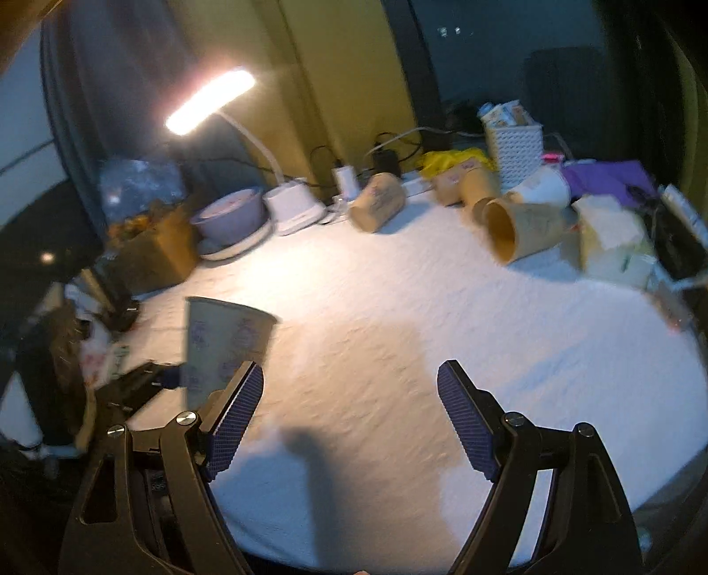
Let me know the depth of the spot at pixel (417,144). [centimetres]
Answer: Estimated at 49.1 centimetres.
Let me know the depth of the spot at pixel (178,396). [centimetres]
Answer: Estimated at 25.1 centimetres.
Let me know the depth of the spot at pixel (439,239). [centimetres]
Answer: Estimated at 35.5 centimetres.
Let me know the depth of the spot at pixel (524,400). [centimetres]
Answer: Estimated at 15.9 centimetres.
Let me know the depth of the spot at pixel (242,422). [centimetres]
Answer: Estimated at 8.7 centimetres.
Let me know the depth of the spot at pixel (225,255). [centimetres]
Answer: Estimated at 48.0 centimetres.
